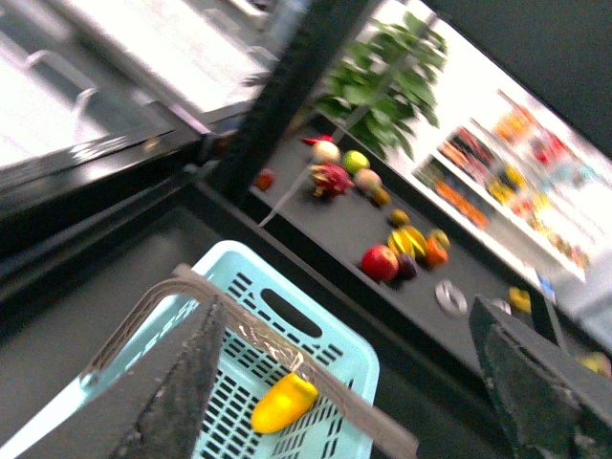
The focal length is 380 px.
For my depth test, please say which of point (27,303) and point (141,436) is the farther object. Point (27,303) is the more distant one.
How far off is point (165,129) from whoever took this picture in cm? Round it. 71cm or so.
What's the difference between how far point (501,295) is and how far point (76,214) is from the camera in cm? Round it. About 93cm.
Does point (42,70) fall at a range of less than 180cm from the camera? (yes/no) yes
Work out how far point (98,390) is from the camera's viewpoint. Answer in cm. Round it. 33cm, roughly.
